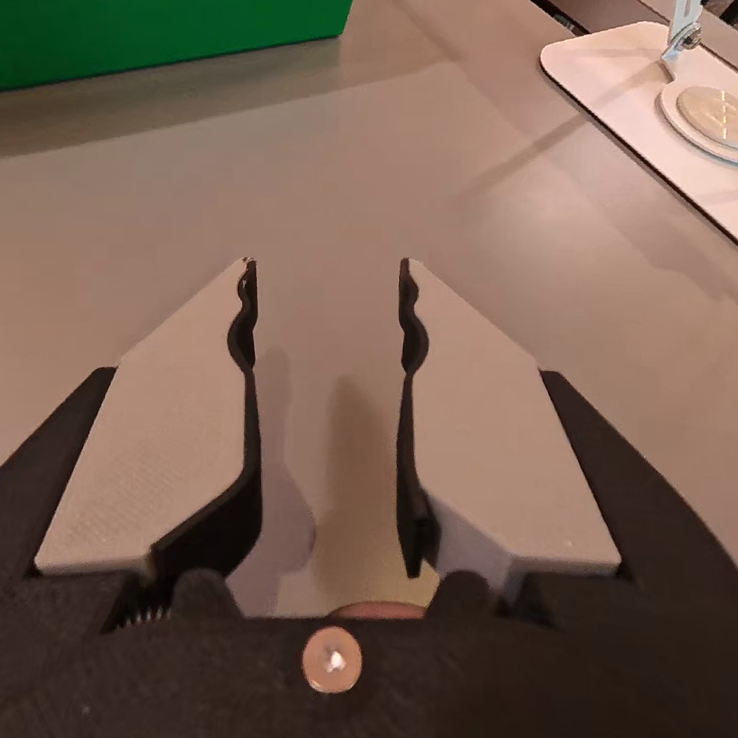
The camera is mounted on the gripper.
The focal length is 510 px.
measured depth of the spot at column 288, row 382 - 20.2 cm
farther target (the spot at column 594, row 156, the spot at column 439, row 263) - The spot at column 594, row 156
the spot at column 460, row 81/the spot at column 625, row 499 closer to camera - The spot at column 625, row 499
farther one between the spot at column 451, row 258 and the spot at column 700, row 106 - The spot at column 700, row 106
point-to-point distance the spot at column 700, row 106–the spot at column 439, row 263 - 25.4 cm
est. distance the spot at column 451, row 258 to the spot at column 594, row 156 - 14.3 cm
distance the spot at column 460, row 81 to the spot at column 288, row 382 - 24.6 cm
